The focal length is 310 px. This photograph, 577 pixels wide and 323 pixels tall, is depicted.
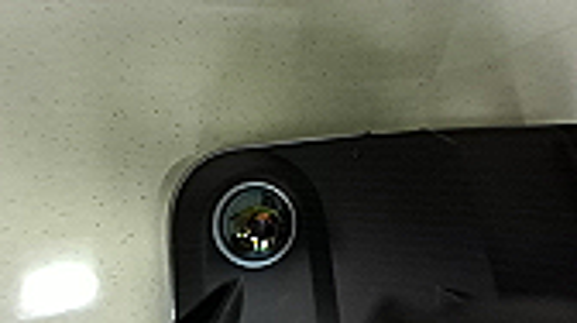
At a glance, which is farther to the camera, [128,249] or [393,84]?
[393,84]

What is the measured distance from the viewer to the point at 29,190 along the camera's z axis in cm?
43.1

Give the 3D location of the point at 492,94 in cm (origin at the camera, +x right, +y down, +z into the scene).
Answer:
(40.9, -13.5, 62.5)

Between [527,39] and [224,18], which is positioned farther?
[527,39]

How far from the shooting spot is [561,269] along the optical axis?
0.911 ft

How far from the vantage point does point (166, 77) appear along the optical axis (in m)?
0.49

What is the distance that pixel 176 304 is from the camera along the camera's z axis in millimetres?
186

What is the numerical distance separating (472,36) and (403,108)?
23.5 centimetres

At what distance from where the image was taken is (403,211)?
0.22 meters

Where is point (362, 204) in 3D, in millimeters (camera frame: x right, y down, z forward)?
(52, 30, 217)

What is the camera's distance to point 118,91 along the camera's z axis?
472mm

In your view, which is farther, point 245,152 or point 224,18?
point 224,18

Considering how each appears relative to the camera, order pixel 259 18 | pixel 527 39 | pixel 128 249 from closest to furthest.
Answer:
1. pixel 128 249
2. pixel 259 18
3. pixel 527 39

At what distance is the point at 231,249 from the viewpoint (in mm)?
184

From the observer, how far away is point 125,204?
45.0 centimetres

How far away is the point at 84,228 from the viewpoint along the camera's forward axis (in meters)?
0.44

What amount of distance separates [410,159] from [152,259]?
1.255ft

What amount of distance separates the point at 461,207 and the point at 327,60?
389 mm

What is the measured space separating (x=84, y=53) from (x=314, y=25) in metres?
0.37

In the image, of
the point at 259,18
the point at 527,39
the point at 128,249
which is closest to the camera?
the point at 128,249

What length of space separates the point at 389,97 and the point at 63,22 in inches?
21.35

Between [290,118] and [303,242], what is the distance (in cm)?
34.2

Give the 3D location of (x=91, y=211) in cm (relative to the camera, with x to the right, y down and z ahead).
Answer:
(-27.9, 7.0, 44.1)
